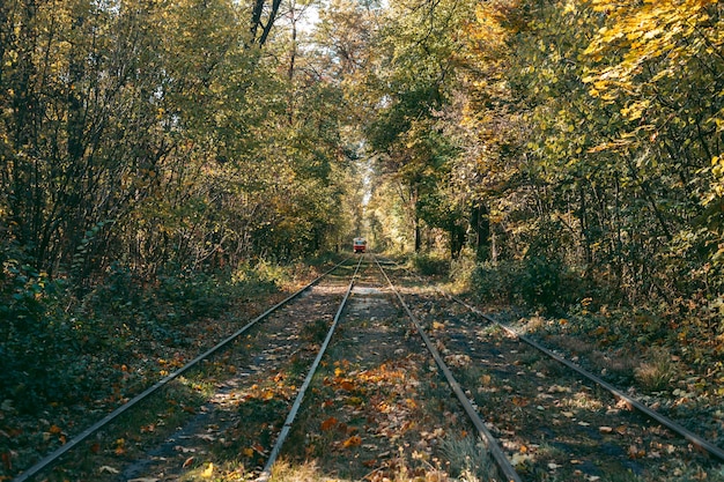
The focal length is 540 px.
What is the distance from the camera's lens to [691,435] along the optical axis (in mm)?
5602

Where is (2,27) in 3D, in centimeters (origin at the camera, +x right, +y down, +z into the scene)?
(-526, -314, 798)

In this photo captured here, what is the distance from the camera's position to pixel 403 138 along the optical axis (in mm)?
23969

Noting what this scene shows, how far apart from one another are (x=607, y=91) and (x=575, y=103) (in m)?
0.82

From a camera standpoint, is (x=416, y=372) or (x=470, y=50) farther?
(x=470, y=50)

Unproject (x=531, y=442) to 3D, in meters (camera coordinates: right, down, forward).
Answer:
(1.79, 2.12, 5.75)

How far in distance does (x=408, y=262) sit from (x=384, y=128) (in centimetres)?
1310

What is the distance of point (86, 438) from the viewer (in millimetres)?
5406

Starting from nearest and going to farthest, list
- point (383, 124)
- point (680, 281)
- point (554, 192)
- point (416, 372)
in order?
point (416, 372) → point (680, 281) → point (554, 192) → point (383, 124)

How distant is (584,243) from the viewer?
14.5 metres

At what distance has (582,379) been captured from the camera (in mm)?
8164

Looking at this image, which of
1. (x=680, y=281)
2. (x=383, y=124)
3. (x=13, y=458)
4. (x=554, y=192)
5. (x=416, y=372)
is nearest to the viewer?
(x=13, y=458)

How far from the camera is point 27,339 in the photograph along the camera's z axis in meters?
6.47

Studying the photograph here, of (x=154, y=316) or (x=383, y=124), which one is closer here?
(x=154, y=316)

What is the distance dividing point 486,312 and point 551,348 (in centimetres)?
461

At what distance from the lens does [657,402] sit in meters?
6.95

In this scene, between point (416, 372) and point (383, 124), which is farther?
point (383, 124)

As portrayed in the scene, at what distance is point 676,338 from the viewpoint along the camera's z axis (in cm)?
937

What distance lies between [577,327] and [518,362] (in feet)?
8.81

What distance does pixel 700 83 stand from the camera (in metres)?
8.19

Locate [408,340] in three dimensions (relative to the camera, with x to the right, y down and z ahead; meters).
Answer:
(0.97, 2.05, 11.22)

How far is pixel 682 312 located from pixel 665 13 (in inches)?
240

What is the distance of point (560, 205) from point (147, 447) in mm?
13385
